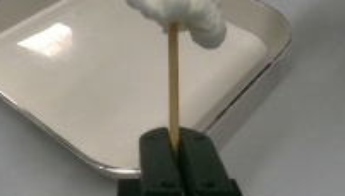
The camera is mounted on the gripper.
- the fluffy white cotton ball at (175, 4) depth estimate (cm): 10
- depth of the surface at (297, 0) (cm): 28
- viewer distance to the surface at (232, 88) (cm): 20
- far object the surface at (133, 110) vs the surface at (88, 188): surface at (133, 110)
- front-most of the surface at (342, 4), the surface at (189, 9): surface at (189, 9)
- the surface at (162, 42) range from camera (cm): 23
- 3D dist the fluffy white cotton ball at (175, 4) to the surface at (232, 88) (cm): 11
